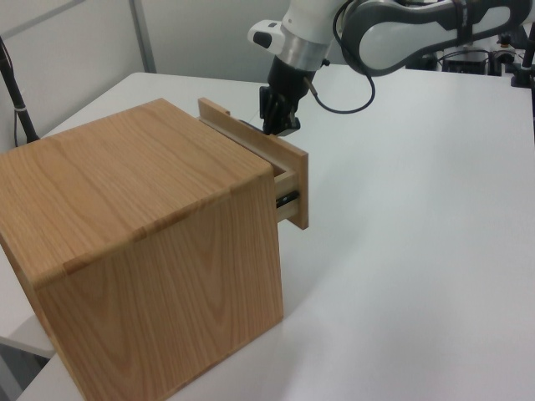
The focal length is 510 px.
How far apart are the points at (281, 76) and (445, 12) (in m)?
0.268
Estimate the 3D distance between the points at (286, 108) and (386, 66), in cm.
20.5
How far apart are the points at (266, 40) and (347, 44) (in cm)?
15.6
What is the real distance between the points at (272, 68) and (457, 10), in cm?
30.2
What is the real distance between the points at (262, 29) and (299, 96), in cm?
12.5
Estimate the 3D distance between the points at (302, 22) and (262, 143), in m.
0.246
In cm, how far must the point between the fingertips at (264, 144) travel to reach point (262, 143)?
1.4
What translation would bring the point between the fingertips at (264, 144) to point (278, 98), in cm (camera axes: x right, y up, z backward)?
2.5, 7.2, 7.5
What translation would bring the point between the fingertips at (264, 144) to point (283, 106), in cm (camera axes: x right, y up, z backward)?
3.3, 5.6, 8.8
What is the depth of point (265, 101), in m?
0.937
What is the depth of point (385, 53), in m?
0.701
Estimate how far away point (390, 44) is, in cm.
69.4
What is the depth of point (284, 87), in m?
0.845
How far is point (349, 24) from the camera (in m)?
0.715
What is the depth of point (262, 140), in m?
0.945
